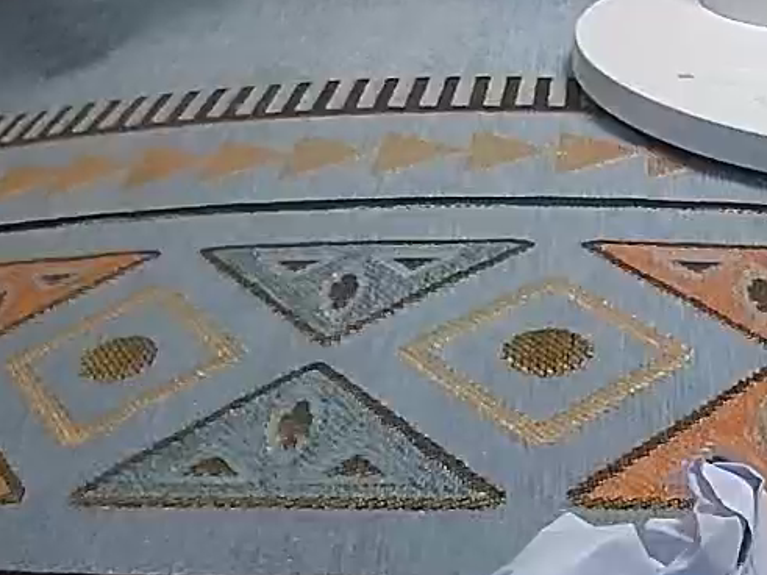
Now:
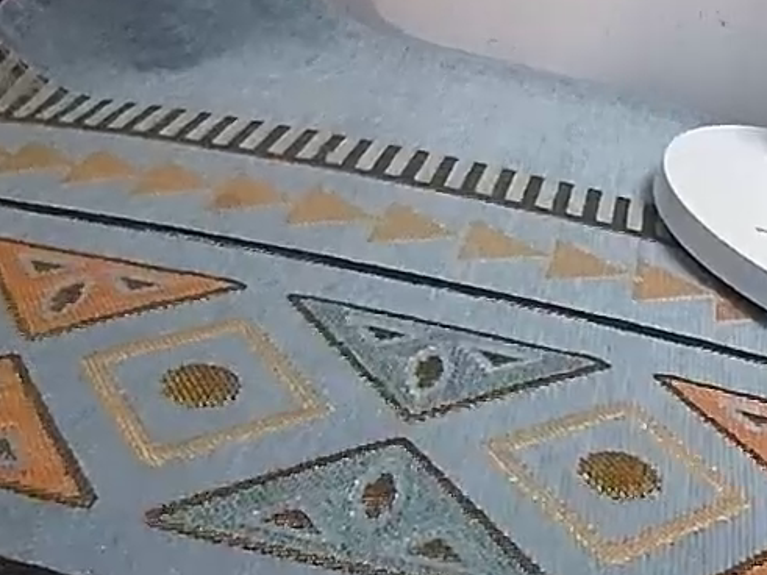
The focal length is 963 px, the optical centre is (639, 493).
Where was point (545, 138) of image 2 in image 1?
[459, 39]
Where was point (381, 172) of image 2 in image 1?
[292, 110]
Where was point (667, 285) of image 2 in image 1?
[593, 152]
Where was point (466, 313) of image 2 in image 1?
[380, 225]
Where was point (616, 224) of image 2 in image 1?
[537, 104]
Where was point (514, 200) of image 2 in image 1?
[429, 105]
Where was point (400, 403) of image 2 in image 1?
[314, 329]
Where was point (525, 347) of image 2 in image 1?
[443, 245]
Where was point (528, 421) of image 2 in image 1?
[448, 316]
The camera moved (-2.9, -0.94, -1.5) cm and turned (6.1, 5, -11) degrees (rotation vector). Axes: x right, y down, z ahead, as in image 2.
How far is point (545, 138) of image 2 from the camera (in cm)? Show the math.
Same point in image 1: (459, 39)
Lens distortion: too large to triangulate
Estimated depth ~ 35.4 cm
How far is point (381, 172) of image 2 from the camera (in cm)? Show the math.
Same point in image 1: (292, 110)
Lens distortion: too large to triangulate
Estimated depth ~ 30.0 cm
